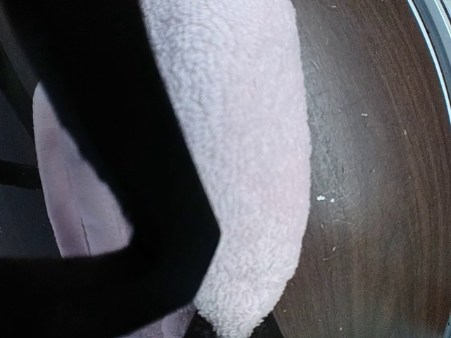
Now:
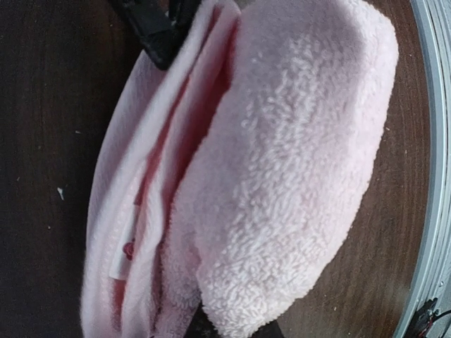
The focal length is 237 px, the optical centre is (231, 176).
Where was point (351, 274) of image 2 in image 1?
[352, 293]
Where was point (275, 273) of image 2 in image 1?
moved
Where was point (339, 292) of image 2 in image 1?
[340, 313]
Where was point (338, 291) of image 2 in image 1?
[338, 312]
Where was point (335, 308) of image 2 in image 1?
[340, 328]
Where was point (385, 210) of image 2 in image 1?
[386, 214]
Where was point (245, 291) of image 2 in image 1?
moved
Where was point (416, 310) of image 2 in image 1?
out of view
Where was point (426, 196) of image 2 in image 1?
out of view
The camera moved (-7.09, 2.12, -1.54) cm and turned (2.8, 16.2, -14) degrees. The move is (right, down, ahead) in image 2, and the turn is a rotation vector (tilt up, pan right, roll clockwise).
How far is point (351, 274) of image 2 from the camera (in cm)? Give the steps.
Match in image 1: (352, 293)
Lens distortion: too large to triangulate
Estimated depth ≈ 15.2 cm
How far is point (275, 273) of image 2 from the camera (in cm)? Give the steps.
Match in image 1: it moved, so can't triangulate
Estimated depth ≈ 5.5 cm
